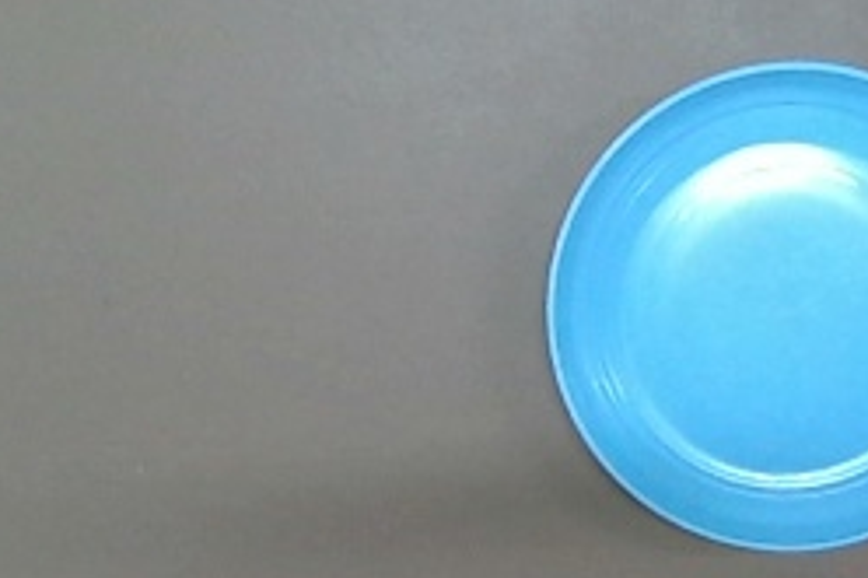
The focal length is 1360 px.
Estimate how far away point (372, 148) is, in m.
0.56
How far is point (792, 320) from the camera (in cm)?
56.3
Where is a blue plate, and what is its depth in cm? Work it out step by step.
Location: (796, 285)
Opposite edges: (794, 64), (794, 548)
Size in the image = 548 - 64 = 484 px
Physical size: about 19.5 cm
Distance from the camera = focal length * physical size / size in the image = 1360 * 19.5 / 484 = 54.8 cm
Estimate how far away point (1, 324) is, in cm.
57.6
